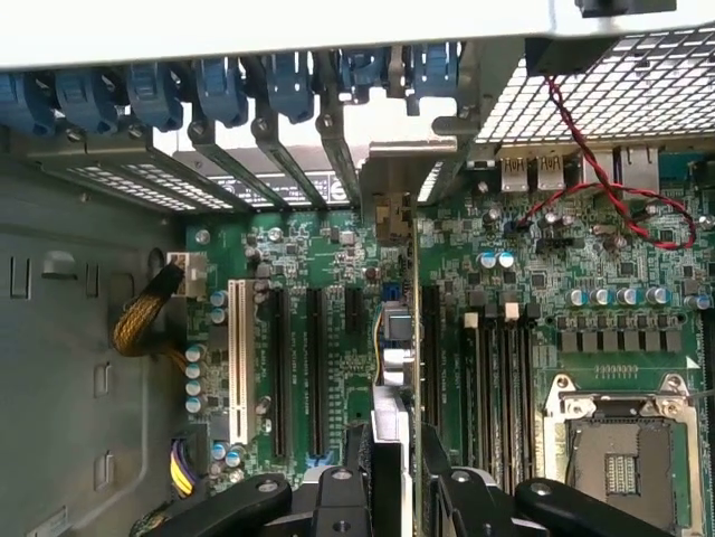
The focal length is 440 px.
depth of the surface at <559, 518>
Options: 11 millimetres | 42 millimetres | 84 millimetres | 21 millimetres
84 millimetres
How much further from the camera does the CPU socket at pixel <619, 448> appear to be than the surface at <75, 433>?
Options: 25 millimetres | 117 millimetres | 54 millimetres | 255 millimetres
54 millimetres
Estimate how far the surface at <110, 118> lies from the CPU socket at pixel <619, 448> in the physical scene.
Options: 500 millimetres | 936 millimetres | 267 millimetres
267 millimetres
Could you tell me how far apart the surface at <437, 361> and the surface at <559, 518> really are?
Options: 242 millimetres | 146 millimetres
146 millimetres
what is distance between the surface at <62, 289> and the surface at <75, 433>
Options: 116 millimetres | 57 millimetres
57 millimetres
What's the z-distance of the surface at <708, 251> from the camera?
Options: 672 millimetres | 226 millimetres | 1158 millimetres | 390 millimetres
226 millimetres
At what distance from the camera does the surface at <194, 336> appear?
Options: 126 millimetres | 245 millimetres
245 millimetres
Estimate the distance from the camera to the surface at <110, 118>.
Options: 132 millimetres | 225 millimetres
132 millimetres
